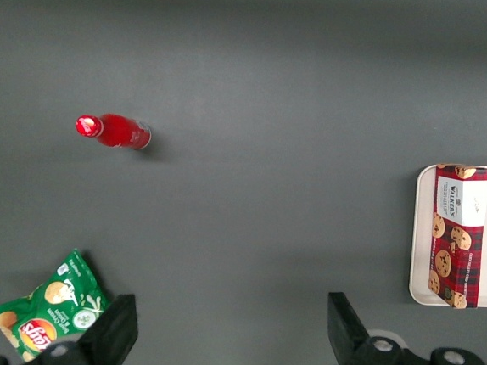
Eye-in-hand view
I need the width of the red cookie box. Answer in cm. 8.6
Checking: how far is the red cookie box from my camera right now? Answer in cm. 53.1
What is the longest measurement of the red cookie box? Answer in cm. 23.4
